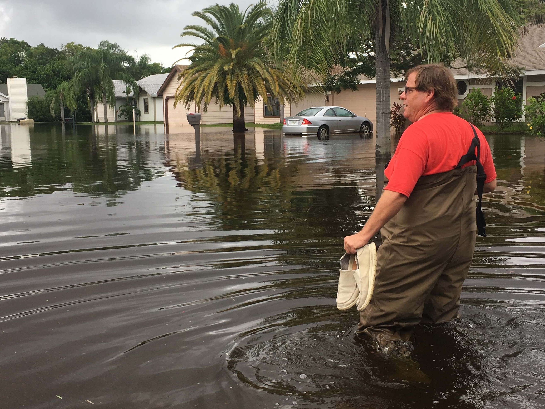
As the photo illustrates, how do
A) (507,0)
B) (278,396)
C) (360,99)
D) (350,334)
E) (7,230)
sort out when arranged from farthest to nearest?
1. (360,99)
2. (507,0)
3. (7,230)
4. (350,334)
5. (278,396)

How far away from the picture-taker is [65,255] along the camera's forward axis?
6.90 metres

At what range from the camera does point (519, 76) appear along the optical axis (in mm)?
19418

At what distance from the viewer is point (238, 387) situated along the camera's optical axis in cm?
367

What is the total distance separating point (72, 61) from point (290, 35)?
53.2 meters

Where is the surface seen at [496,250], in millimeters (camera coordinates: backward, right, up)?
(-6810, 2341, -477)

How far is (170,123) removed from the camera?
5794 cm

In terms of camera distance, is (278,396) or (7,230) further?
(7,230)

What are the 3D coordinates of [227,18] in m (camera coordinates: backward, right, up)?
(-35.93, -2.49, 10.29)

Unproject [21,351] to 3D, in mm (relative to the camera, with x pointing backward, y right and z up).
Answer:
(-4290, -1631, -955)

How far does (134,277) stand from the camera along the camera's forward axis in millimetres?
5992

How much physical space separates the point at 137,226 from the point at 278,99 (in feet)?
103

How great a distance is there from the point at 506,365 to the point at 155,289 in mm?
2945

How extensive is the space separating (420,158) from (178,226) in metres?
5.27

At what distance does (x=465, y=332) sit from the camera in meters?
4.44

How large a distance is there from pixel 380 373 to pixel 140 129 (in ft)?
146

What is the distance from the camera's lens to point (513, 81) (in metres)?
27.2

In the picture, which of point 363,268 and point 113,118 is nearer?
point 363,268

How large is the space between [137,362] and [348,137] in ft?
89.0

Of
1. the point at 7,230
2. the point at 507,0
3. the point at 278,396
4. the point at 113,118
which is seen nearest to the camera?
the point at 278,396

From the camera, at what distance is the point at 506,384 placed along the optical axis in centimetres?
367

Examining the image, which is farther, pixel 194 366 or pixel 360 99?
pixel 360 99

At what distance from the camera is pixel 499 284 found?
554 cm
